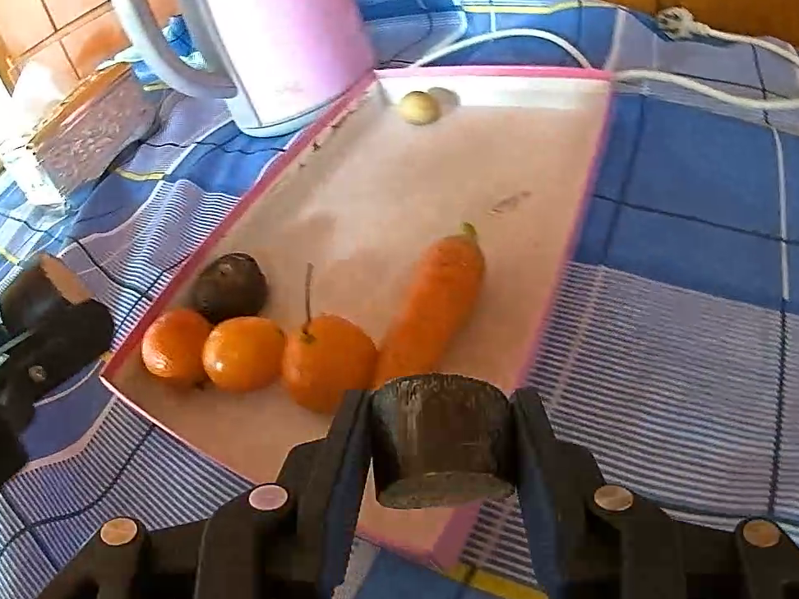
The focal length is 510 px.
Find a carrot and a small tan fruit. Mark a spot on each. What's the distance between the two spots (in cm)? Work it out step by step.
Carrot: at (438, 297), depth ≈ 20.1 cm
Small tan fruit: at (418, 105), depth ≈ 34.0 cm
Difference in the image plane ≈ 12.4 cm
Depth difference = 34.0 − 20.1 = 13.9 cm
Total distance = √(difference in the image plane² + depth difference²) = √(12.4² + 13.9²) = 18.6 cm
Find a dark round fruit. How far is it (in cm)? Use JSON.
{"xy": [230, 283], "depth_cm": 24.1}
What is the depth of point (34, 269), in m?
0.132
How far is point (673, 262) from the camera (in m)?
0.228
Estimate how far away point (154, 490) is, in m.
0.189
